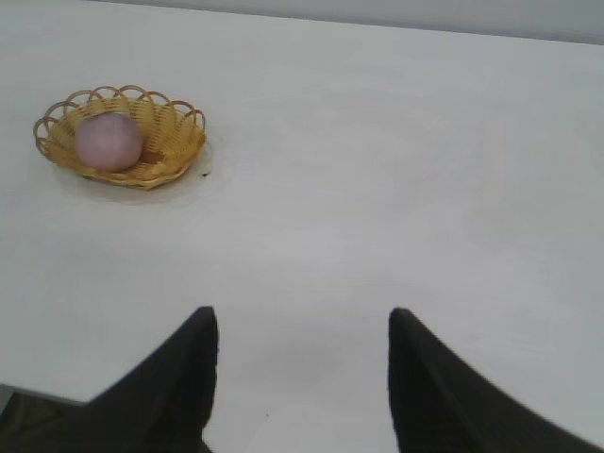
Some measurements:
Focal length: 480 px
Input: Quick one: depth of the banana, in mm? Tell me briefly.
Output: I can't answer that: there isn't a banana in the photo.
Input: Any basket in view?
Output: yes
